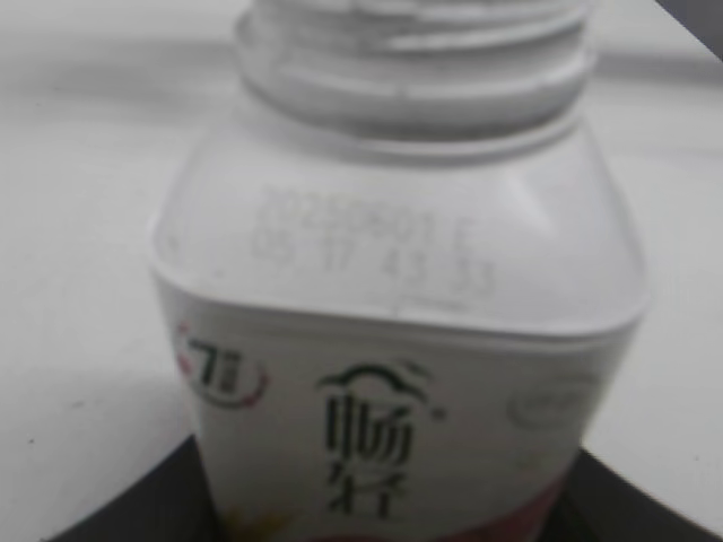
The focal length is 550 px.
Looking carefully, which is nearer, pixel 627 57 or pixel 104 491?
pixel 104 491

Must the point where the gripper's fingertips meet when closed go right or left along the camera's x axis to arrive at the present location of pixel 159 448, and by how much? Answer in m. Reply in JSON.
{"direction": "left", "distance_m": 0.050}

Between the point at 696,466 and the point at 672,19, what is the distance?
39.6 cm

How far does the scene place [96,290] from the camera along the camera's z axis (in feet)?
0.57

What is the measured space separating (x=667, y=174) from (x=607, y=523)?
0.22 metres

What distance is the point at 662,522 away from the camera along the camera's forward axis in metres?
0.07

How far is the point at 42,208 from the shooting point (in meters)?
0.21

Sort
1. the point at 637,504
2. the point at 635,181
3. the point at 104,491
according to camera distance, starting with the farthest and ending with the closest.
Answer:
1. the point at 635,181
2. the point at 104,491
3. the point at 637,504

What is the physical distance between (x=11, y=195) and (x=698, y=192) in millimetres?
276

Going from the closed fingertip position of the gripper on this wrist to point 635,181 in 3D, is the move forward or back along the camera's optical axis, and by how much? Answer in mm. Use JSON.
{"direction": "forward", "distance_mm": 125}

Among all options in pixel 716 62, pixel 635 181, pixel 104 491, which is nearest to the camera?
pixel 104 491

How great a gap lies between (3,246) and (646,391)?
0.20 metres

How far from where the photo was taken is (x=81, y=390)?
0.467ft

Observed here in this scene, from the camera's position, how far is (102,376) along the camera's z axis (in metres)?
0.15

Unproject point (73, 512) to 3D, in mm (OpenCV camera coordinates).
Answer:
(-60, 55, 118)

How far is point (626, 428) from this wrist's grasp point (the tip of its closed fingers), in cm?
6.8

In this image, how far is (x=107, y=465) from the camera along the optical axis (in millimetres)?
127

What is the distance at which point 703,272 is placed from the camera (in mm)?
194

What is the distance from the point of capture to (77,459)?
0.13 metres

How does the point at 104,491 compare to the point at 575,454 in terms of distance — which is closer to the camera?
the point at 575,454

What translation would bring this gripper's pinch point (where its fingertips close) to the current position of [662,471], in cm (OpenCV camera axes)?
(6.8, 1.6, 1.2)

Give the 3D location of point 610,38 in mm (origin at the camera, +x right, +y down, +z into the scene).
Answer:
(171, -147, 385)

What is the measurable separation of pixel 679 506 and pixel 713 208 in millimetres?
147

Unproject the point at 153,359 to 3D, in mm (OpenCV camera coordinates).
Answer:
(-57, 29, 152)

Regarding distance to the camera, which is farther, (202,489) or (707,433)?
(707,433)

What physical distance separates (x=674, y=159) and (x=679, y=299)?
0.11 metres

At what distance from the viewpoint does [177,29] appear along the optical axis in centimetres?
37.8
